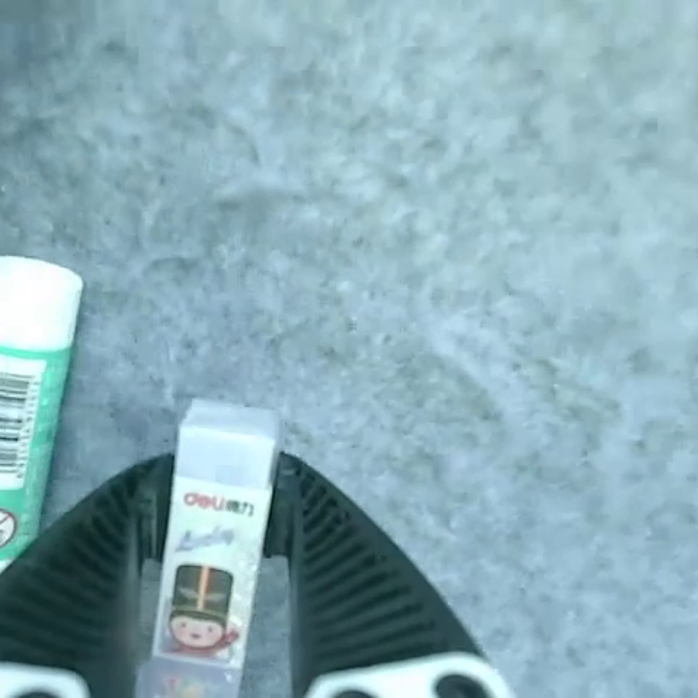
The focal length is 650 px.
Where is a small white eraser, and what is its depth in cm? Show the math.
Position in the image: (207, 544)
Edges: (164, 547), (259, 562)
Apparent size = √((259 − 164)² + (562 − 547)²) = 96 px
Actual size ≈ 1.7 cm
Distance = focal length × actual size ÷ apparent size = 650 × 1.7 ÷ 96 = 11.5 cm
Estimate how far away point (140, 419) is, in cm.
14.3
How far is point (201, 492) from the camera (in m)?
0.11
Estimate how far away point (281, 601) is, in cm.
15.5
